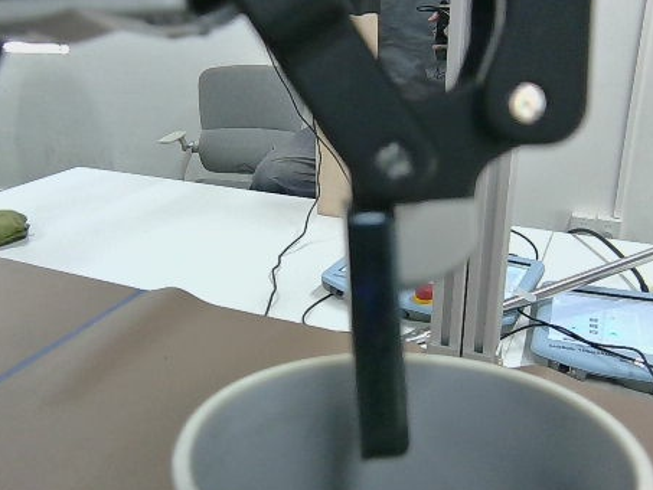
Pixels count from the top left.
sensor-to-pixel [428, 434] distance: 0.17m.
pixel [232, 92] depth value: 2.65m.
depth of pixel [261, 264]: 1.15m.
